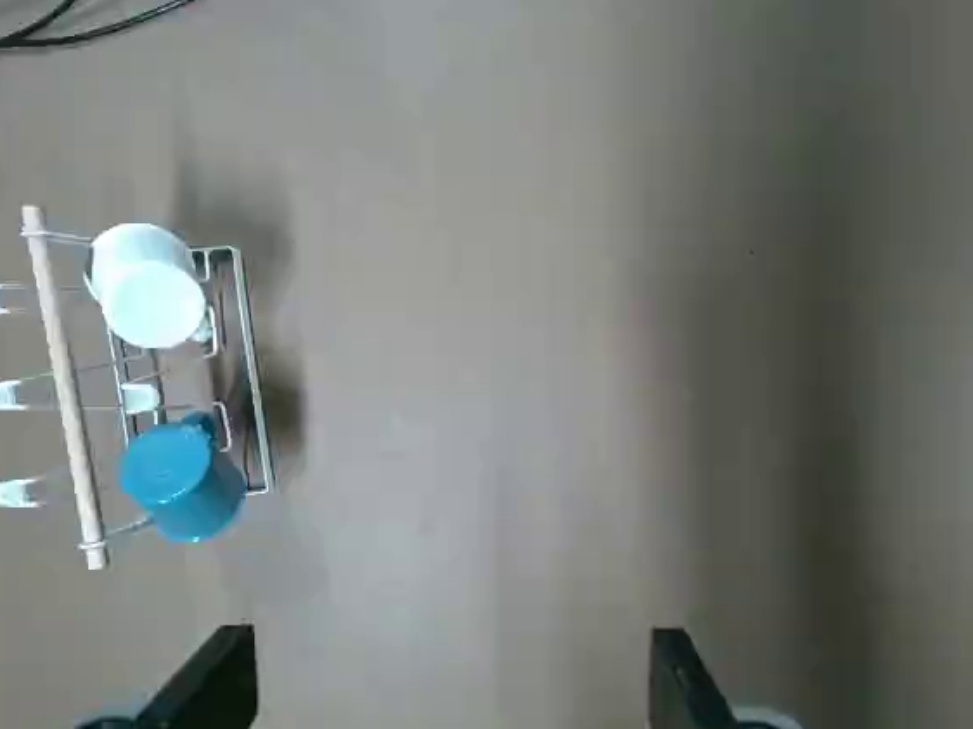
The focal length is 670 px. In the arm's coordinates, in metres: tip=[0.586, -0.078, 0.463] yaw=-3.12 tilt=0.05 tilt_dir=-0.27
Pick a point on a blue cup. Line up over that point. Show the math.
Blue cup: at (187, 483)
Going straight down, the gripper lands at: (516, 418)
Offset right in the picture ≈ -0.229 m
Offset up in the picture ≈ -0.029 m
Picture right, in the arm's axes = (cos(yaw), sin(yaw)) = (cos(-3.12), sin(-3.12)) = (-1.000, -0.022)
Picture up, in the arm's axes = (-sin(yaw), cos(yaw)) = (0.022, -1.000)
Move = offset right × picture right + offset up × picture up = -0.229 × (-1.000, -0.022) + (-0.029) × (0.022, -1.000) = (0.228, 0.034) m
Target = tip + move = (0.586, -0.078) + (0.228, 0.034) = (0.814, -0.044) m
Length of the move = √(0.228² + 0.034²) = 0.231 m
Lined up before the move (within 0.02 m)? 0.231 ≥ 0.02, so no
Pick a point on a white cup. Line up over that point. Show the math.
White cup: at (146, 288)
Going straight down, the gripper lands at: (516, 418)
Offset right in the picture ≈ -0.245 m
Offset up in the picture ≈ 0.107 m
Picture right, in the arm's axes = (cos(yaw), sin(yaw)) = (cos(-3.12), sin(-3.12)) = (-1.000, -0.022)
Picture up, in the arm's axes = (-sin(yaw), cos(yaw)) = (0.022, -1.000)
Move = offset right × picture right + offset up × picture up = -0.245 × (-1.000, -0.022) + 0.107 × (0.022, -1.000) = (0.247, -0.102) m
Target = tip + move = (0.586, -0.078) + (0.247, -0.102) = (0.833, -0.180) m
Length of the move = √(0.247² + (-0.102)²) = 0.267 m
Lined up before the move (within 0.02 m)? 0.267 ≥ 0.02, so no
